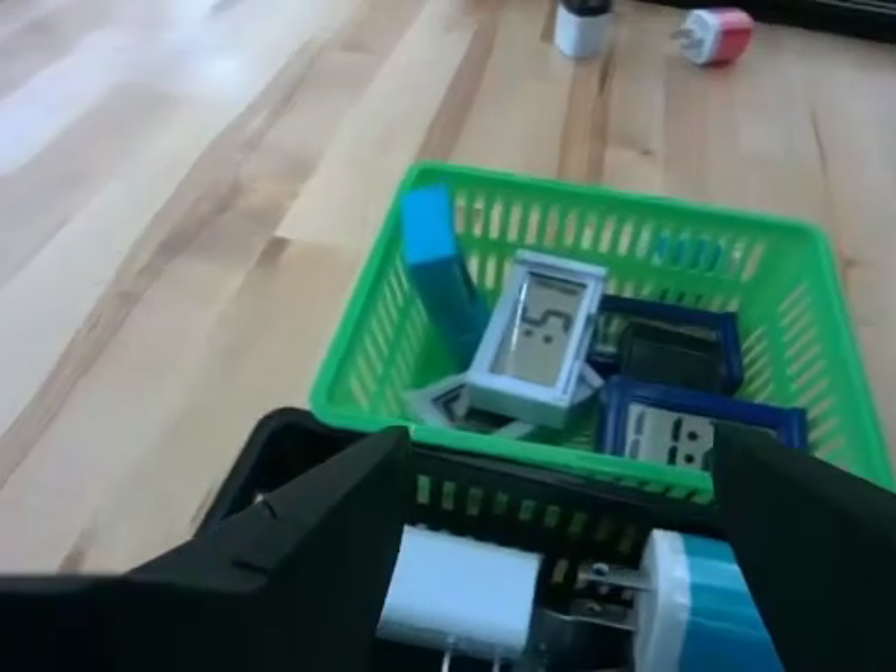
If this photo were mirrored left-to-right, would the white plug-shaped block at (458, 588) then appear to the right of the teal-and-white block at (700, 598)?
yes
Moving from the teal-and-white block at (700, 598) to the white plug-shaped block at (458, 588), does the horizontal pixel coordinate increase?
no
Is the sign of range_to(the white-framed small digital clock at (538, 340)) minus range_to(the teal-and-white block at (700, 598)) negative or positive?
positive
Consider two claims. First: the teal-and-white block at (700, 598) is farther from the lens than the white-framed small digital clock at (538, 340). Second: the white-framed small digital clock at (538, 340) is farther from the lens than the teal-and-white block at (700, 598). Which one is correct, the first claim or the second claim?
the second claim
